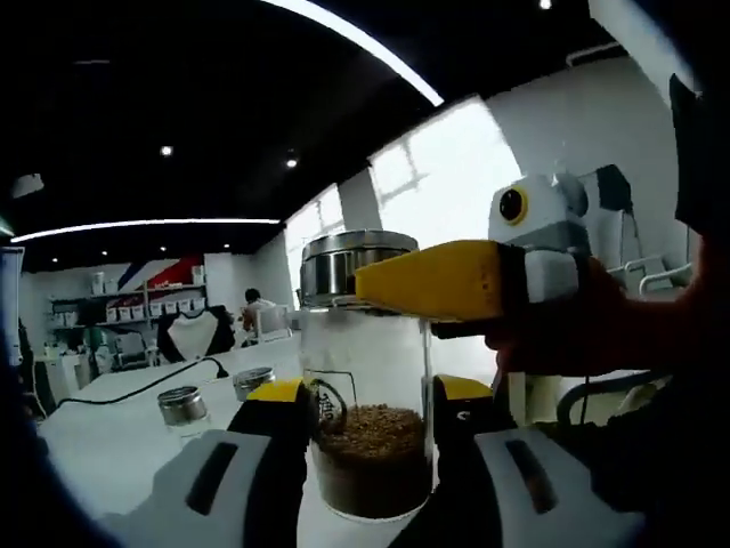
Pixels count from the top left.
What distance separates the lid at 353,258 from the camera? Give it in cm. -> 8.3 centimetres
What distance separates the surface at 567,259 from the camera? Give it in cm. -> 7.5 centimetres
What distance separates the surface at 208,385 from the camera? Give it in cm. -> 42.9 centimetres
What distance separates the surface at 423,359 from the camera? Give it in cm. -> 9.3 centimetres
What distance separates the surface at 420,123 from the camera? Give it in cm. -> 244.6 centimetres
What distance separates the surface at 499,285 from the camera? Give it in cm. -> 6.9 centimetres
